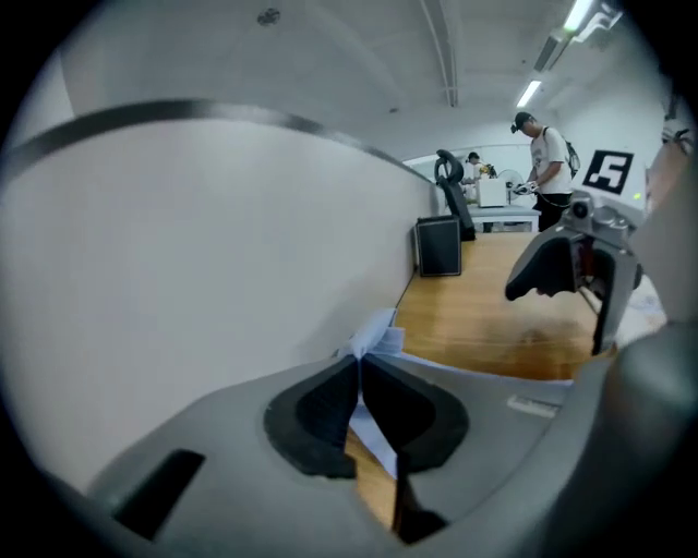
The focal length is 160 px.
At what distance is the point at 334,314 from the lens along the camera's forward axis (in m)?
0.140

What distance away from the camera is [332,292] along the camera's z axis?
13.6 cm

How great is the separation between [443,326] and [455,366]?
0.216ft

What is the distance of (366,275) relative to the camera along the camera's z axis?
0.609 ft

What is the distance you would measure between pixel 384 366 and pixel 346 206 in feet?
0.446

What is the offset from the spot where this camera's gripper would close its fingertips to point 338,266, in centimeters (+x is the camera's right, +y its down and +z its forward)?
(-2.2, -6.1, 3.2)

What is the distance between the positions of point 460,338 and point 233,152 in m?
0.272

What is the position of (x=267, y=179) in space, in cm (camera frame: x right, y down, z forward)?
(-5.1, -5.7, 8.2)

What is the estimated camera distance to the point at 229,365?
0.067 m

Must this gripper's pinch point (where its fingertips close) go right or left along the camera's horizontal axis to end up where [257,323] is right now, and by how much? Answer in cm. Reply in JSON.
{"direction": "left", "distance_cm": 6.2}

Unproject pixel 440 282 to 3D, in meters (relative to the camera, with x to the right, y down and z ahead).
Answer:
(0.173, 0.015, 0.312)

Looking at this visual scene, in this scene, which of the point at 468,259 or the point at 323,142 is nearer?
the point at 323,142

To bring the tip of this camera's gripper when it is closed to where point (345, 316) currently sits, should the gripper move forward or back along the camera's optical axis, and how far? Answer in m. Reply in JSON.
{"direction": "forward", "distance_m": 0.043}

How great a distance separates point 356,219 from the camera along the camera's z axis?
0.164m

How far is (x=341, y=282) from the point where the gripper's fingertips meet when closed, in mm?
63

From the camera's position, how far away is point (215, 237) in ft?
0.206

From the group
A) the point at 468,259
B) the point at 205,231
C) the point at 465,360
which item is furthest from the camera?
the point at 468,259

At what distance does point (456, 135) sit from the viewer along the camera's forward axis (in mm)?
3239

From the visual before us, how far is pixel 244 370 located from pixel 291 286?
58 mm

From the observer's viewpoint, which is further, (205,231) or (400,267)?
(400,267)

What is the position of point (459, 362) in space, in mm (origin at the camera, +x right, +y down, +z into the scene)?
(117, 97, 152)

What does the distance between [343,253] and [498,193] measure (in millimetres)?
1852

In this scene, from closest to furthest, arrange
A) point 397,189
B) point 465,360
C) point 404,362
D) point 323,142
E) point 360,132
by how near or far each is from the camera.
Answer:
point 404,362 < point 323,142 < point 465,360 < point 397,189 < point 360,132

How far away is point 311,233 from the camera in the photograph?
0.115 m

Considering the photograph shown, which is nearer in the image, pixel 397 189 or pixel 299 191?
pixel 299 191

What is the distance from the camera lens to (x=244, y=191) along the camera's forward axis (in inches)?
2.84

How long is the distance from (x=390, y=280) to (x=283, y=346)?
0.618ft
